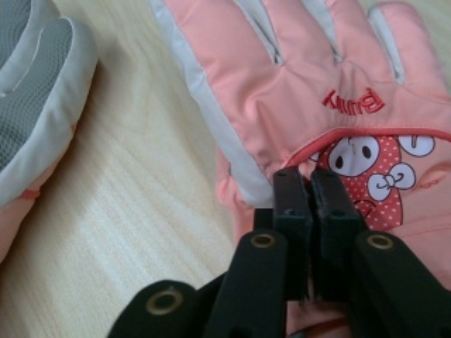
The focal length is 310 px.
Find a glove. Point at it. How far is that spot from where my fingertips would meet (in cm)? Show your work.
Where the fingertips would meet: pixel (297, 186), depth ~ 11.2 cm
Glove: pixel (316, 83), depth ~ 12.4 cm
Ahead = object depth - fingertip depth = 12.4 - 11.2 = 1.2 cm
Right of the fingertips ~ 0.9 cm
Down from the fingertips ~ -4.1 cm
Distance = sqrt(ahead**2 + right**2 + down**2) = sqrt(1.2**2 + 0.9**2 + (-4.1)**2) = 4.4 cm
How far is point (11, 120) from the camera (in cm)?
13.8
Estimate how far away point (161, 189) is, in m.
0.143
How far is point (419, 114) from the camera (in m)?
0.123
